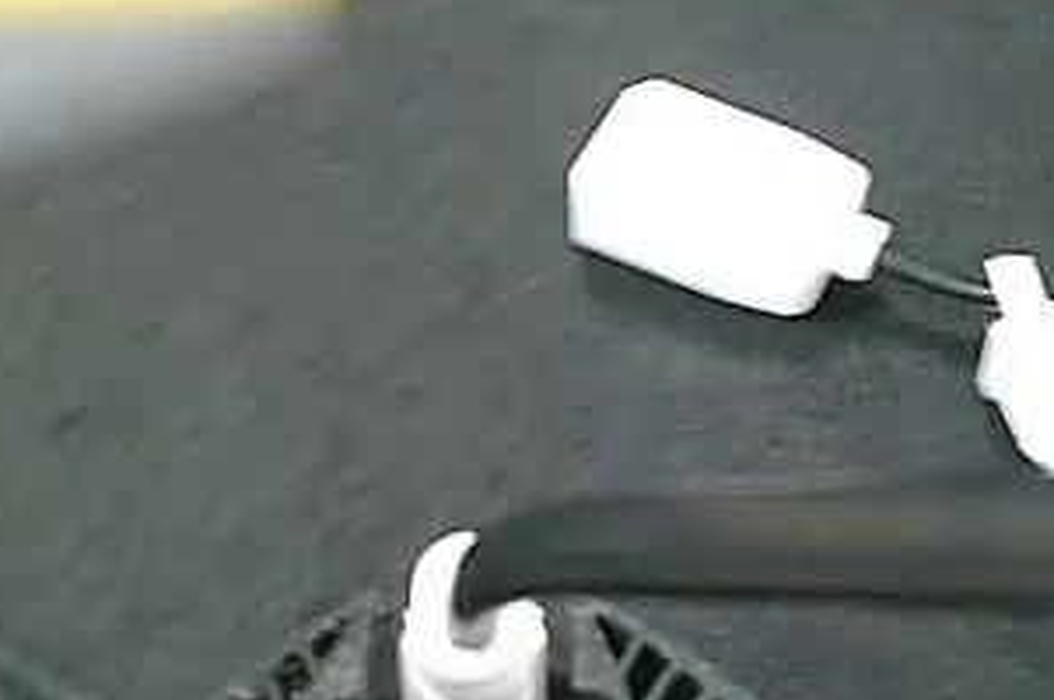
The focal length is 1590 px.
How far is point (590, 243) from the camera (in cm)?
30.7
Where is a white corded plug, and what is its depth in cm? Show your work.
Position in the image: (695, 190)
Edge pixels: (582, 148), (873, 258)
Apparent span = sqrt((873 - 582)^2 + (258 - 148)^2) = 311 px
Actual span: about 5.9 cm
Depth = focal length * actual span / apparent span = 1590 * 5.9 / 311 = 30.2 cm
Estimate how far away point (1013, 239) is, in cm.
30.8
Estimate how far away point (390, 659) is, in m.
0.124
